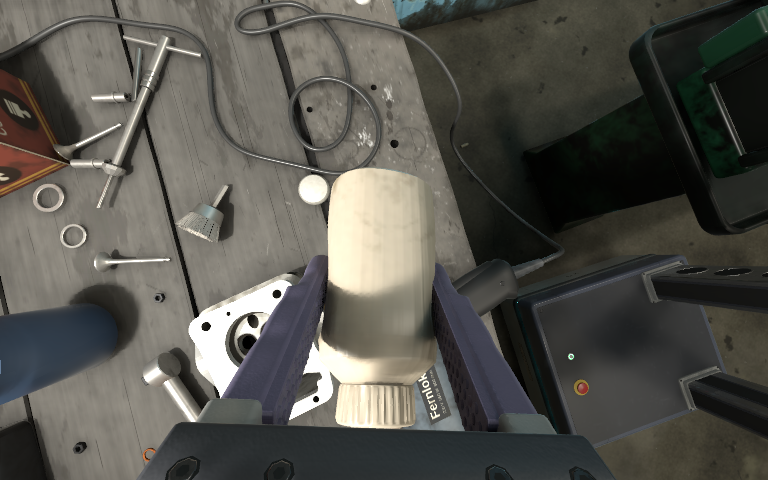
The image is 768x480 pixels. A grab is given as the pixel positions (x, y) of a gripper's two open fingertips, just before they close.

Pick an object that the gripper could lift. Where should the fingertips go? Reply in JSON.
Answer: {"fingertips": [[196, 200], [235, 219]]}

